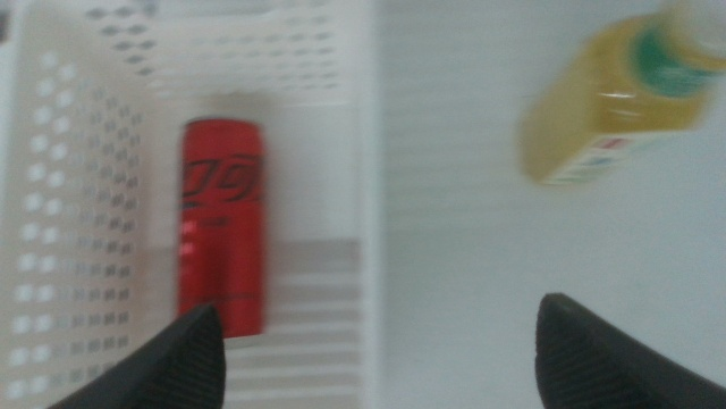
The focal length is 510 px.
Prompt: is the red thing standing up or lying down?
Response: lying down

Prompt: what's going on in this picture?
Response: a blurry view past two dark gripper fingers shows a red can-like object in a basket with holes, and a yellowish bottle-like item on the surface next to it.

Prompt: Checking: how far is the spot at pixel (217,103) from my camera right now?
Response: 14.4 in

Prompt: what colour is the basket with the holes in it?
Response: white

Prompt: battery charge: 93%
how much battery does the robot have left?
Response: the battery is at 93%.

